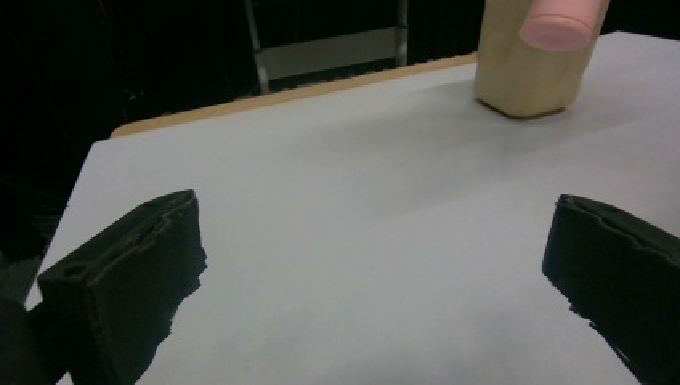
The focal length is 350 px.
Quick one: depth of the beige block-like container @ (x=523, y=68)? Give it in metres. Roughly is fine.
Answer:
About 0.32m from the camera.
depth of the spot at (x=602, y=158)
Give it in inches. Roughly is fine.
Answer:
Roughly 11in from the viewpoint.
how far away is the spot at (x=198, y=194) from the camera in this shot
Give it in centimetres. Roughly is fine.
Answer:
Close to 28cm.
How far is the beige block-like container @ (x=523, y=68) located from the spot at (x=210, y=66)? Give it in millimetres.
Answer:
roughly 1586mm
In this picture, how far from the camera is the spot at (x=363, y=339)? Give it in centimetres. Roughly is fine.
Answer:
That's 17cm.
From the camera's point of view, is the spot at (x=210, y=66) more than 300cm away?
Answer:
No.
